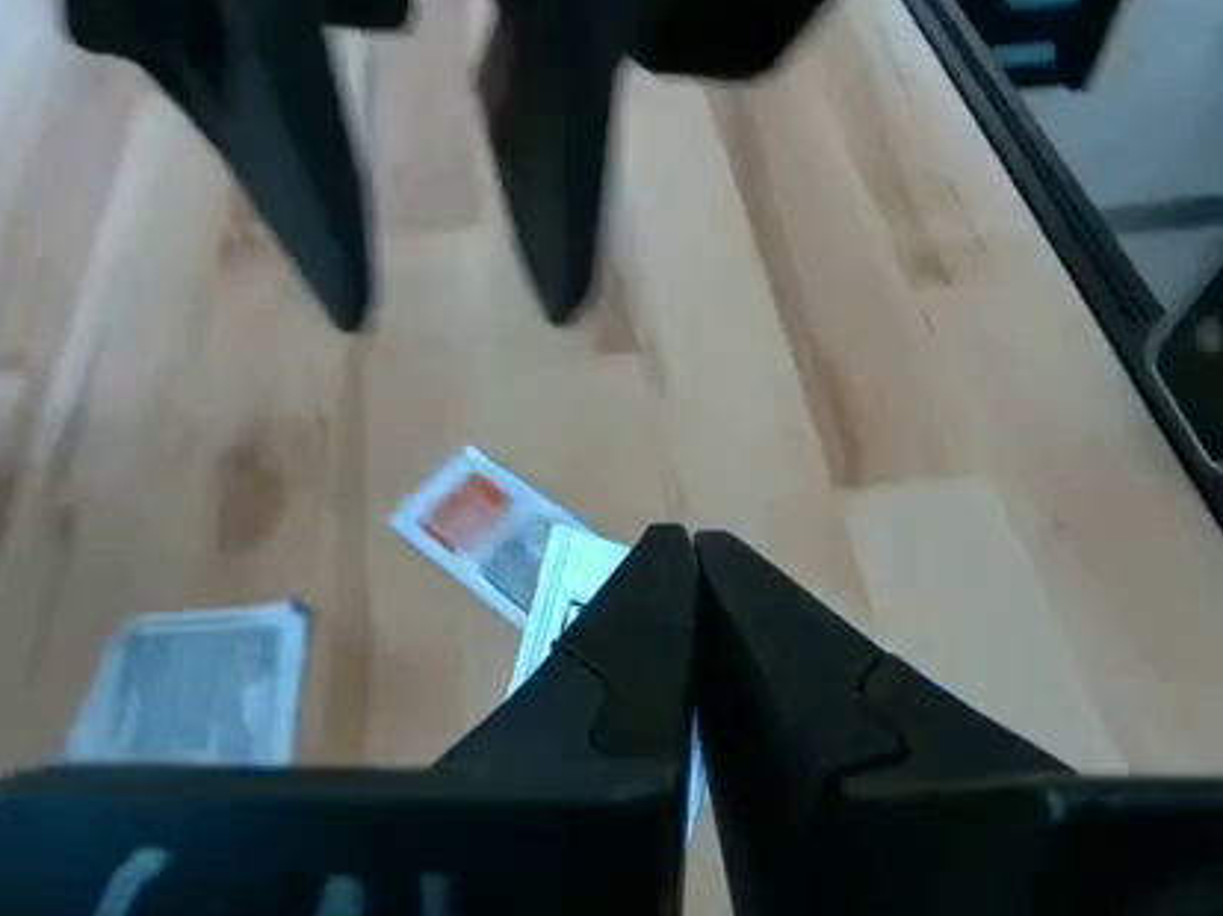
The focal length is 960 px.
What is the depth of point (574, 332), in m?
0.29
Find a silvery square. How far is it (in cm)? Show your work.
Position in the image: (196, 684)
Edge pixels: (93, 682), (302, 682)
Span in pixels = 302 - 93 = 209 px
True span ≈ 5.1 cm
Depth = focal length · true span / span in pixels = 960 · 5.1 / 209 = 23.4 cm
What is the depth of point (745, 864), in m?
0.08
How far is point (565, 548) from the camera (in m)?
0.25
